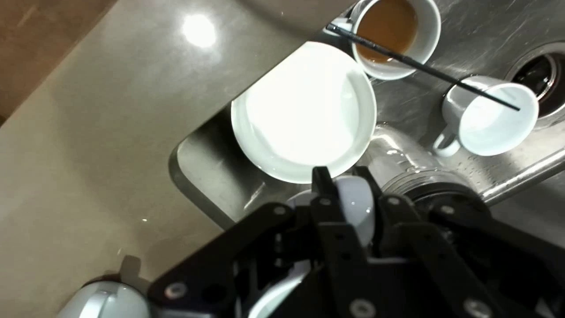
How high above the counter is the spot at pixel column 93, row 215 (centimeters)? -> 0 centimeters
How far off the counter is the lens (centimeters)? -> 23 centimeters
